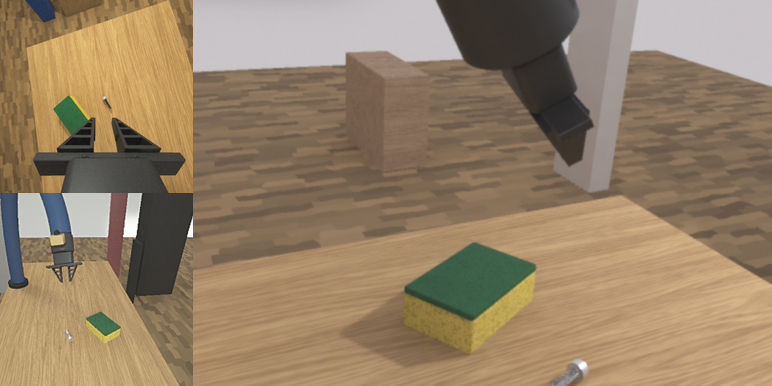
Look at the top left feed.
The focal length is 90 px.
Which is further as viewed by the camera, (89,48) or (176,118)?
(89,48)

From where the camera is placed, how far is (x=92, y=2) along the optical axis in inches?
50.63

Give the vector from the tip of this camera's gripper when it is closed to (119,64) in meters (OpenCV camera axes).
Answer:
(0.067, -0.136, 0.195)

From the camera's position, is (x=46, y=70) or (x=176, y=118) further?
(x=46, y=70)

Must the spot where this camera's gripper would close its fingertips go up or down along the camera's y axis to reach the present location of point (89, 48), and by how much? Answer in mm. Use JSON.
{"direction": "up", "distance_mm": 203}

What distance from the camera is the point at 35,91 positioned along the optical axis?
354 millimetres

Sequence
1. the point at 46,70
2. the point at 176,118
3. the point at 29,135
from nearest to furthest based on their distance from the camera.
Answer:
1. the point at 176,118
2. the point at 46,70
3. the point at 29,135

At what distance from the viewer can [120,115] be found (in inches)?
11.58

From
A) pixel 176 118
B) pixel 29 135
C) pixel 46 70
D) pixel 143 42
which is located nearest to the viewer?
pixel 176 118

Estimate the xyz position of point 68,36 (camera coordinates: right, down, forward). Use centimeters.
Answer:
(-10.6, -22.8, 35.0)

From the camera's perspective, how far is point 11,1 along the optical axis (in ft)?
5.354

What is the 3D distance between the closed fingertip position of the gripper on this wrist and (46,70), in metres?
0.338

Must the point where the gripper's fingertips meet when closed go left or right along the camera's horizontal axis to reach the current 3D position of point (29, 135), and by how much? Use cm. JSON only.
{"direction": "left", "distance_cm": 98.3}

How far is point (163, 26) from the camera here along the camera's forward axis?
295mm

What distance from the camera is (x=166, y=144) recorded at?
0.266 metres

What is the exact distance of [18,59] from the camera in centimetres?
150.0

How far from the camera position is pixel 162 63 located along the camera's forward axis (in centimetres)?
28.6

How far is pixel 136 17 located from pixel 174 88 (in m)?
0.263

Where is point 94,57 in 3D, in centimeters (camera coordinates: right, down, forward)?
(-0.5, -13.8, 32.5)

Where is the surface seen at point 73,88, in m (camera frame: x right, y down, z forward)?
(-0.080, -0.026, 0.329)

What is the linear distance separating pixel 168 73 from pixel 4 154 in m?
2.182

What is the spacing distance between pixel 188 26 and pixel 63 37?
5.170 feet

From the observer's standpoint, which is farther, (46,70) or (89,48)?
(46,70)

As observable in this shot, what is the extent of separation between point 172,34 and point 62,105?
409 millimetres

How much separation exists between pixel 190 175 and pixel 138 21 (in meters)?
0.484

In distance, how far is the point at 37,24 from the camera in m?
1.496

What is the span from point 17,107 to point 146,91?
1.797 meters
